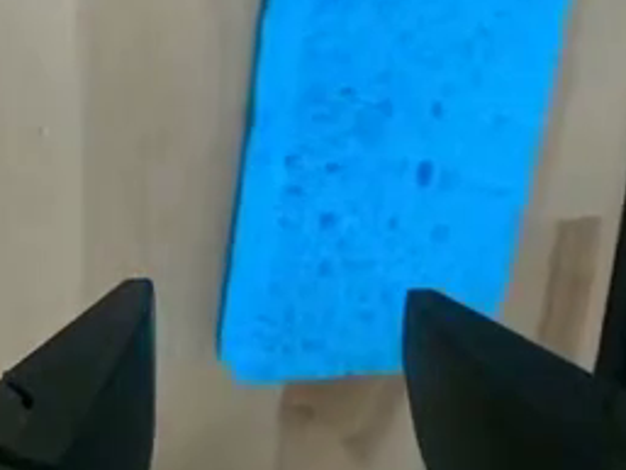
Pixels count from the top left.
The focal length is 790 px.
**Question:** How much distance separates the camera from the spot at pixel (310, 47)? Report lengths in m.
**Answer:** 0.140

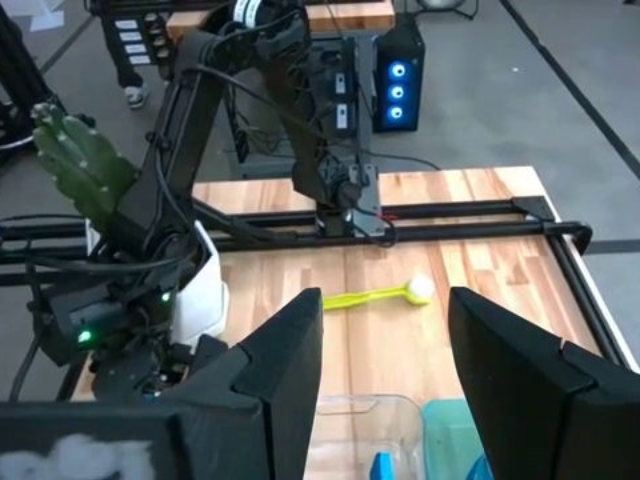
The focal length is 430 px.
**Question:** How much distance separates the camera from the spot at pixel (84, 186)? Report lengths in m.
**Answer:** 0.436

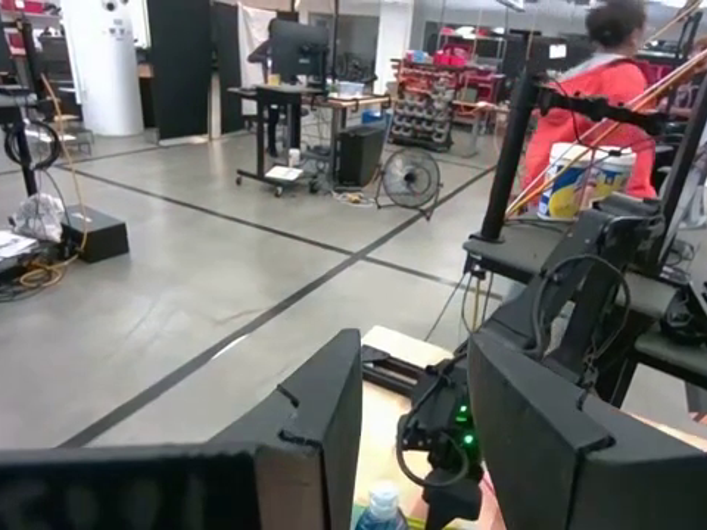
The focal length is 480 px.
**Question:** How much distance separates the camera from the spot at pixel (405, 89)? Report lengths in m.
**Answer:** 5.305

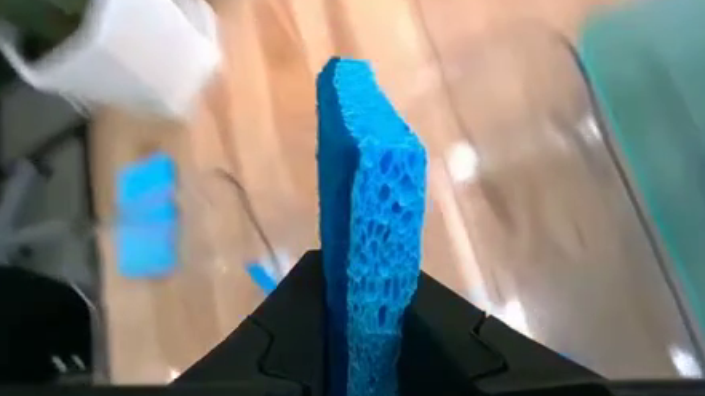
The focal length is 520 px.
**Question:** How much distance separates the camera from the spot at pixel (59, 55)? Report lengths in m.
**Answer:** 0.395

